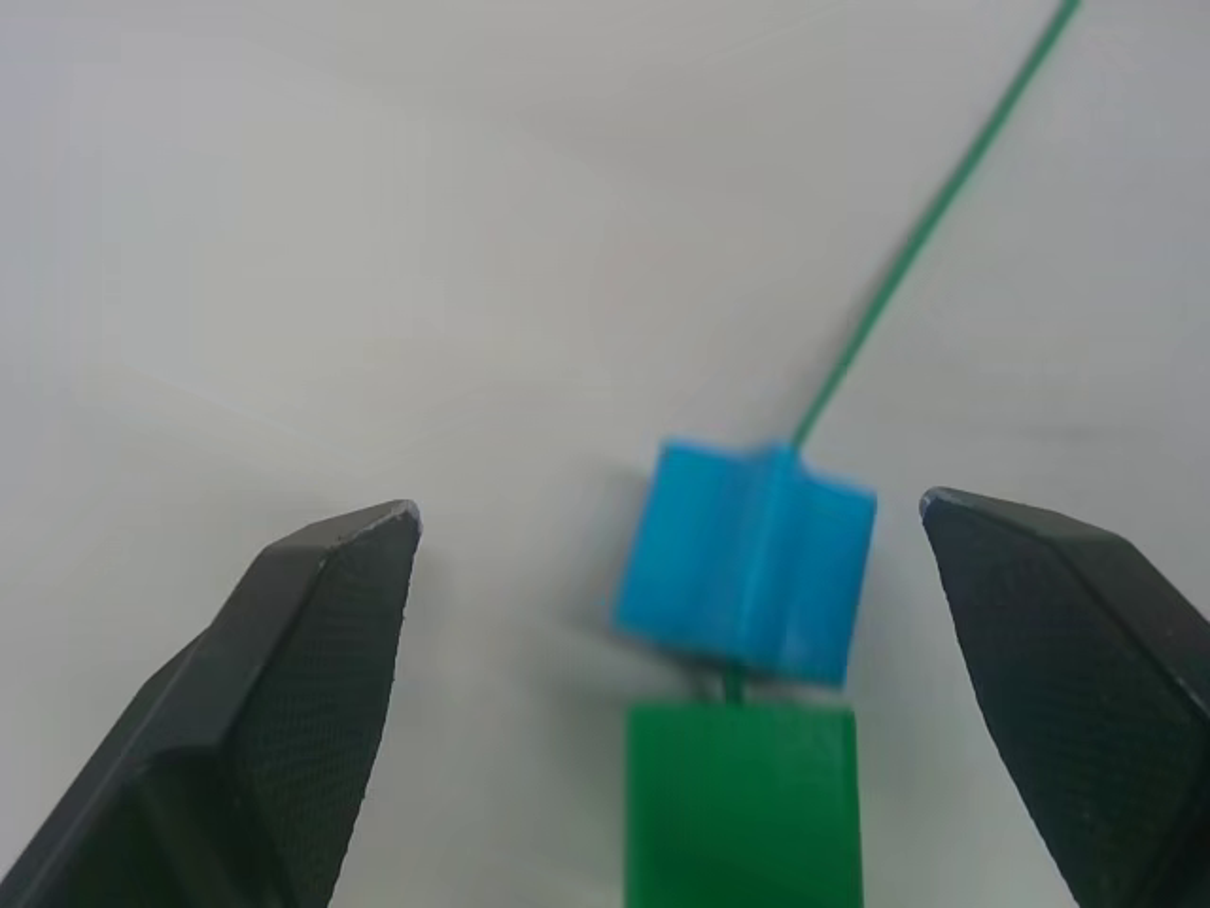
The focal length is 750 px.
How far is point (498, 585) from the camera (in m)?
0.111
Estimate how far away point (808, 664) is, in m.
0.093
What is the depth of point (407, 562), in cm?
9.5
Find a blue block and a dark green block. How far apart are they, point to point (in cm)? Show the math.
Blue block: pixel (747, 560), depth ≈ 9.4 cm
Dark green block: pixel (742, 801), depth ≈ 8.2 cm
Difference across the image ≈ 2.5 cm
Depth difference = 9.4 - 8.2 = 1.2 cm
Distance = √(difference across the image² + depth difference²) = √(2.5² + 1.2²) = 2.8 cm
